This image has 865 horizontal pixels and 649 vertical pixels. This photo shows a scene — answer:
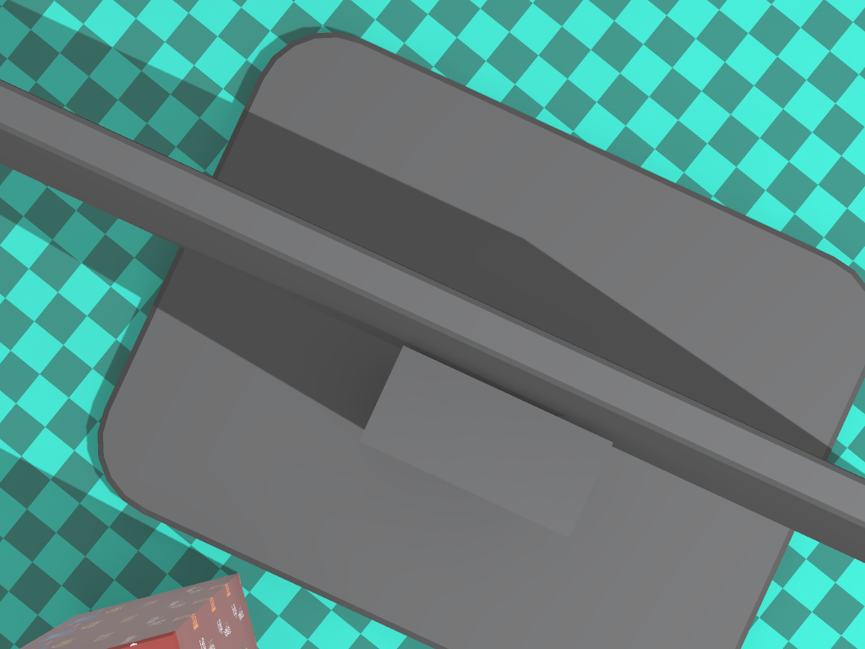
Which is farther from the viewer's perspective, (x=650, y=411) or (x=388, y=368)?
(x=388, y=368)

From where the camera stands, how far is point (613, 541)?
101.4cm

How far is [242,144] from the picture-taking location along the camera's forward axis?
1.017 meters

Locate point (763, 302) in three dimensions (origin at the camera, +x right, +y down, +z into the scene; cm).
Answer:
(10.7, -0.7, 101.7)

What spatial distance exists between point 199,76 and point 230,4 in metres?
0.026

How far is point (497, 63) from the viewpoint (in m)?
1.029

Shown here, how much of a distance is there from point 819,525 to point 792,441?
32.5 centimetres

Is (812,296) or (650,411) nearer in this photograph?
(650,411)

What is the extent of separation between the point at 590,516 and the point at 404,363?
0.919 ft

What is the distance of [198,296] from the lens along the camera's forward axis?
101.6 cm

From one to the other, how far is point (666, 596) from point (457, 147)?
16.0cm

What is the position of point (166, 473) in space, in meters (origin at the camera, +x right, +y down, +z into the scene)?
(-0.086, 0.048, 1.014)

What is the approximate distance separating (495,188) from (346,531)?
0.398 ft

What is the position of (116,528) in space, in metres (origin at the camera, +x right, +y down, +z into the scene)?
(-0.103, 0.067, 1.023)

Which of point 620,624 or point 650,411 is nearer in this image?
point 650,411

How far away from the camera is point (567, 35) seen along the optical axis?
40.52 inches

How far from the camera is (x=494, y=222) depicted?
3.337 feet

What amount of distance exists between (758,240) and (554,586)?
5.13 inches

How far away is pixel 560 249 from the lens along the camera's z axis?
1.017 meters

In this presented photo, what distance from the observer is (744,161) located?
102.8 cm

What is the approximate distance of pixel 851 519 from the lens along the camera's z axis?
568 millimetres
